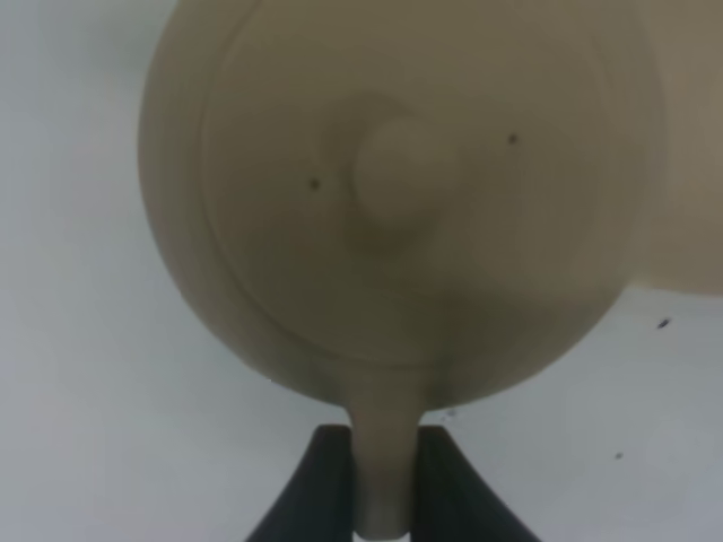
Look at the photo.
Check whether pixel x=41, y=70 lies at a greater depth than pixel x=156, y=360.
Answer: No
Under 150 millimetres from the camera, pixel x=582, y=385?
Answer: No
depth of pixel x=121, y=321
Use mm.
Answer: 300
